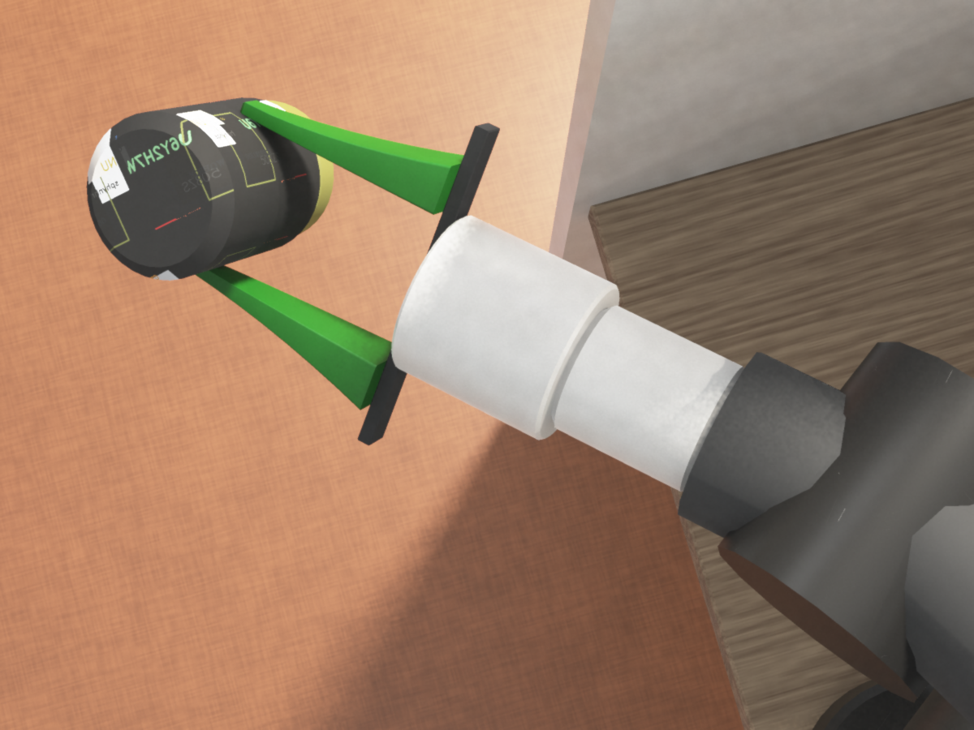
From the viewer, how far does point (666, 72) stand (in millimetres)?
721

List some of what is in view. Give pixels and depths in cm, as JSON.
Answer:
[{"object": "jar", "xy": [201, 188], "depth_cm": 65.4}]

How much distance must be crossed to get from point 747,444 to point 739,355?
0.303 m

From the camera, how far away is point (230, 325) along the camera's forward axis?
1.733m

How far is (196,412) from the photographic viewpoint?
1721 mm

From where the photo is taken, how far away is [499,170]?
5.757 ft

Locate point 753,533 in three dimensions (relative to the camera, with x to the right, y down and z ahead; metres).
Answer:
(0.092, 0.058, 0.616)

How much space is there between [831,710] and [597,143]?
30.4cm

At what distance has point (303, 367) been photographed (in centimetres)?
172.7

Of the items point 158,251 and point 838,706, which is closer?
point 158,251

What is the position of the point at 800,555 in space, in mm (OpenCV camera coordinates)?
(106, 64, 600)

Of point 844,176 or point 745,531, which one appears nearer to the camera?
point 745,531

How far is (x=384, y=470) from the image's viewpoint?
1713 mm

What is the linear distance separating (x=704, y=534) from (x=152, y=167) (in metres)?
0.374

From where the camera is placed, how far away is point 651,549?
5.584 ft

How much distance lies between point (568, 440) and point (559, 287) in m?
1.076

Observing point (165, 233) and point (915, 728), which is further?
point (915, 728)

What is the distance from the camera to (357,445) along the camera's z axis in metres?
1.716
